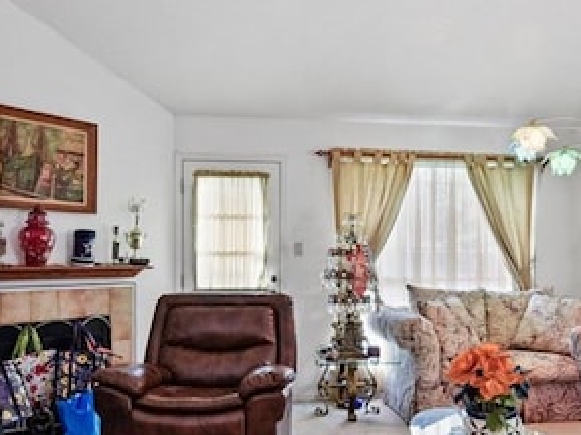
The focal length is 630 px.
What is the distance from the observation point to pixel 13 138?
13.2 ft

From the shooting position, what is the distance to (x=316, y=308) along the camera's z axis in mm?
5364

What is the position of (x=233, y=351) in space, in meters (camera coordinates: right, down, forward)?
(-0.33, 0.81, 3.74)

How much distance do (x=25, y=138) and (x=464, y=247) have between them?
359 cm

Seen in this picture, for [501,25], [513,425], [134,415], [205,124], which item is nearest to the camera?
[513,425]

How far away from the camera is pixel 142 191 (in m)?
4.94

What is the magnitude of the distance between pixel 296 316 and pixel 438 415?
245 cm

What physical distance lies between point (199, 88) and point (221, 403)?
8.86 feet

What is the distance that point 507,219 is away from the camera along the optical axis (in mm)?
5474

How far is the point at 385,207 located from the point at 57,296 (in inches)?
106

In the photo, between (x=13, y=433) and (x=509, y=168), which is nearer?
(x=13, y=433)

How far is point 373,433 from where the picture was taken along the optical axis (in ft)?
13.4

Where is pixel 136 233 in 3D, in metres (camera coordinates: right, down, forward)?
(-1.13, 0.13, 4.72)

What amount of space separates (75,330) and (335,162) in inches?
97.0

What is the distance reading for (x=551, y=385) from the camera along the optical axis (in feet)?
13.9

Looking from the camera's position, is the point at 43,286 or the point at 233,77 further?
the point at 233,77

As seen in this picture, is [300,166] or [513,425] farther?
[300,166]

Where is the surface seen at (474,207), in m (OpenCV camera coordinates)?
(1.65, -0.08, 5.53)

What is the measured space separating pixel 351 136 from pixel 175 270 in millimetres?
1896

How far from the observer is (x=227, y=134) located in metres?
5.42

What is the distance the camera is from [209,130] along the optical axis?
5406 mm

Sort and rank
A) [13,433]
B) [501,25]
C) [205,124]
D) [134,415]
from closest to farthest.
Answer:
[134,415] → [13,433] → [501,25] → [205,124]

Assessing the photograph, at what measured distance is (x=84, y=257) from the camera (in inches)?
170
